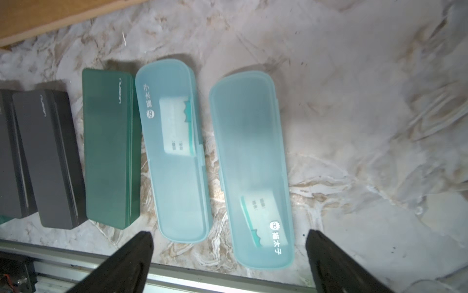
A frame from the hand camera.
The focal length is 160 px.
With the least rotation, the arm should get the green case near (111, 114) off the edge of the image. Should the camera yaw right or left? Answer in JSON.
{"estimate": "right"}
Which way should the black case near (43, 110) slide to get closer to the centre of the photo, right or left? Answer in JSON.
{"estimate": "right"}
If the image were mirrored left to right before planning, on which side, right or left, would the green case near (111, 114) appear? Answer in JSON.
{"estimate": "right"}
